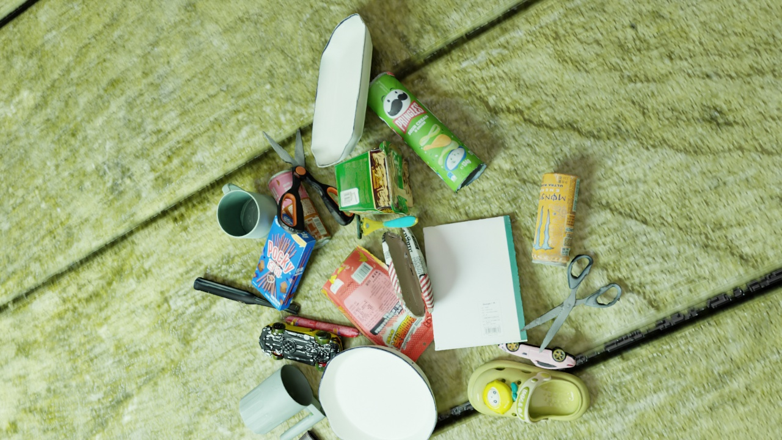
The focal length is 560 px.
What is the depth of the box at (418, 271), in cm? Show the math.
Edge pixels: (389, 231), (415, 317)
Real size ≈ 14.7 cm
Size in the image = sqrt((415 - 389)^2 + (317 - 231)^2) = 90 px
Depth = focal length * real size / size in the image = 560 * 14.7 / 90 = 91.5 cm
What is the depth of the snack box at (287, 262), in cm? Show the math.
Edge pixels: (306, 231), (275, 308)
Real size ≈ 14.7 cm
Size in the image = sqrt((306 - 275)^2 + (308 - 231)^2) = 83 px
Depth = focal length * real size / size in the image = 560 * 14.7 / 83 = 99.2 cm
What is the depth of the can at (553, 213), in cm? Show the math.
Edge pixels: (561, 173), (549, 264)
Real size ≈ 14.7 cm
Size in the image = sqrt((561 - 549)^2 + (264 - 173)^2) = 92 px
Depth = focal length * real size / size in the image = 560 * 14.7 / 92 = 89.5 cm
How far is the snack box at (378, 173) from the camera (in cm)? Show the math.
Edge pixels: (335, 176), (409, 176)
Real size ≈ 12.4 cm
Size in the image = 409 - 335 = 74 px
Depth = focal length * real size / size in the image = 560 * 12.4 / 74 = 93.8 cm
